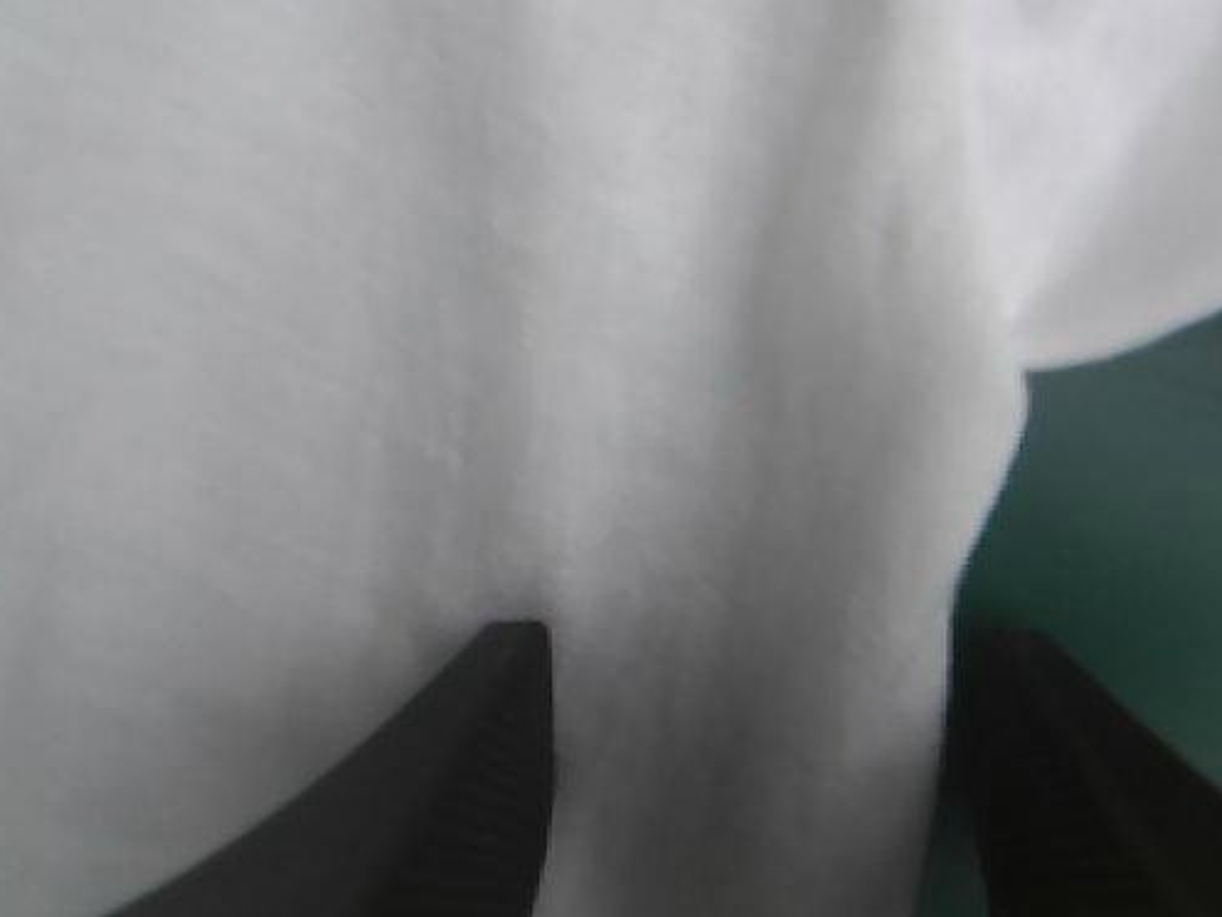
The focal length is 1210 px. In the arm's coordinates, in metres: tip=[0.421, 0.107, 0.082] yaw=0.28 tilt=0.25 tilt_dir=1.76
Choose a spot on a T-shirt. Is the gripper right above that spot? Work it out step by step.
T-shirt: pixel (461, 230)
Spot straight below the gripper: (764, 705)
Gap right in the image ≈ -0.030 m
Gap up in the image ≈ 0.047 m
Image right, in the arm's axes = (cos(yaw), sin(yaw)) = (cos(0.28), sin(0.28)) = (0.961, 0.276)
Image up, in the arm's axes = (-sin(yaw), cos(yaw)) = (-0.276, 0.961)
Move = gap right · image right + gap up · image up = -0.030 · (0.961, 0.276) + 0.047 · (-0.276, 0.961) = (-0.042, 0.037) m
Target = tip + move = (0.421, 0.107) + (-0.042, 0.037) = (0.379, 0.144) m
Distance to move = √((-0.042)² + 0.037²) = 0.056 m
Lined up (within 0.02 m)? 0.056 ≥ 0.02, so no
